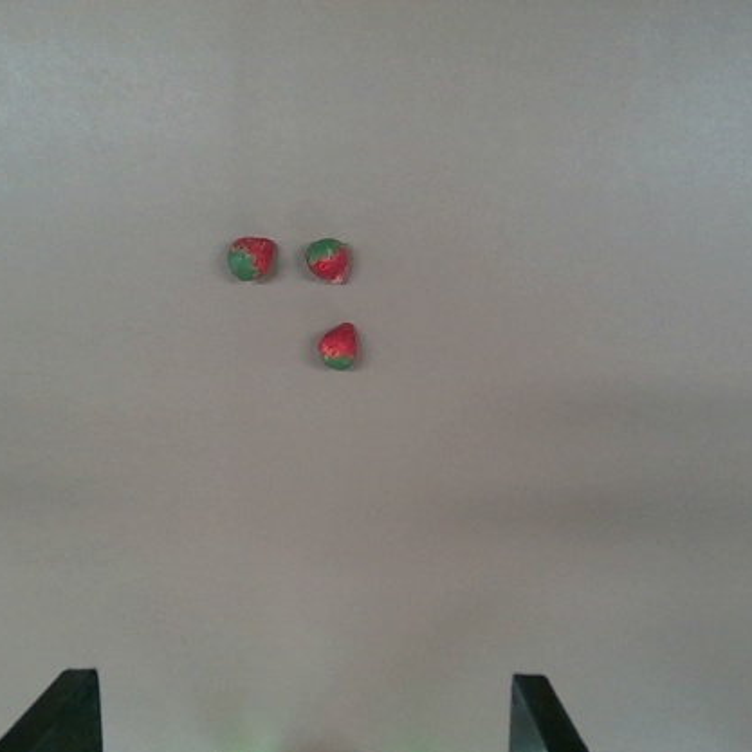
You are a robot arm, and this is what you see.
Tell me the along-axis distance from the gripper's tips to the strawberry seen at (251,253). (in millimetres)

391 millimetres

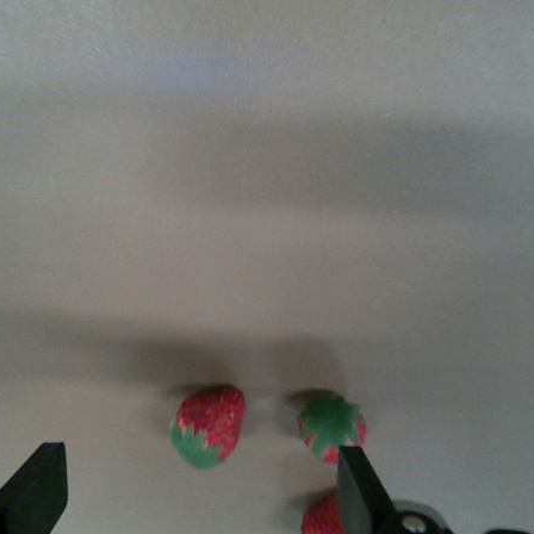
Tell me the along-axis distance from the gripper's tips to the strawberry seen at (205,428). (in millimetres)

40 millimetres

